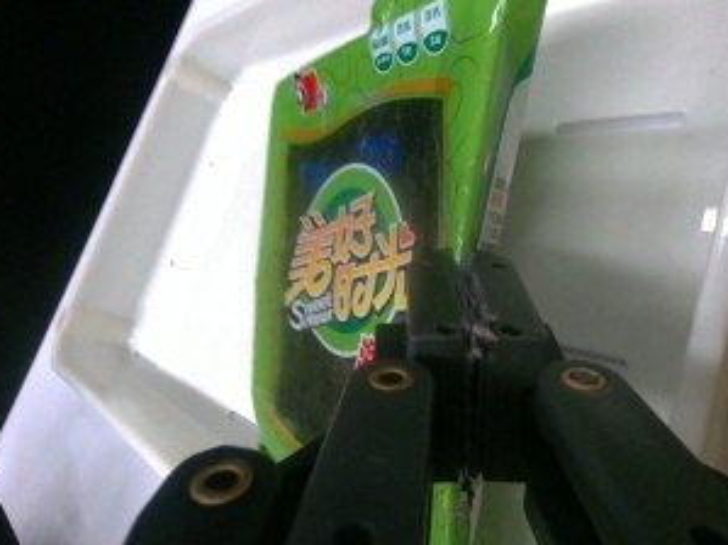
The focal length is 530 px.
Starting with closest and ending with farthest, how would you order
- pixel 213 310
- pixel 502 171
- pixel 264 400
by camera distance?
pixel 502 171 → pixel 264 400 → pixel 213 310

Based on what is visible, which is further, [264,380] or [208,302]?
[208,302]

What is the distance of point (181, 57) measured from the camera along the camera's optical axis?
1.072 ft

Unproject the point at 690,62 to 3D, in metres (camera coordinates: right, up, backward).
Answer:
(0.084, 0.054, -0.130)

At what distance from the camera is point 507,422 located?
77 millimetres

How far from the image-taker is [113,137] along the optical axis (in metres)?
0.580

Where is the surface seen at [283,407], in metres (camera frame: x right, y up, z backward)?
(-0.025, -0.044, -0.173)

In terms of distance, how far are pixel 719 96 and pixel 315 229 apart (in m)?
0.115

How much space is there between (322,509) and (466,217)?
0.067m

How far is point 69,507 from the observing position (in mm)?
307

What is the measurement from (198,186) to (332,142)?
18.5 cm

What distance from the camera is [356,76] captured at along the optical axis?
6.02 inches

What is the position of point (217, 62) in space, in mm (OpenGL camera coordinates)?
(-88, 128, -327)

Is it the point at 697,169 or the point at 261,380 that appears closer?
the point at 697,169

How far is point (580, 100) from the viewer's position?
0.150m

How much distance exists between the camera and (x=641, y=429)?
5.9cm

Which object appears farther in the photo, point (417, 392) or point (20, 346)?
point (20, 346)

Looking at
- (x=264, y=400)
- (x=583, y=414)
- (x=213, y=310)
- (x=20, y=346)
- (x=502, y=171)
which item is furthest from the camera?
(x=20, y=346)

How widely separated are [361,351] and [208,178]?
0.220 meters

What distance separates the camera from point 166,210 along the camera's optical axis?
12.91 inches

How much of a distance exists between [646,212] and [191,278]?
23.4 cm

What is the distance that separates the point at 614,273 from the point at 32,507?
0.373 metres

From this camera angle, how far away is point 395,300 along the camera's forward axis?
0.407 feet
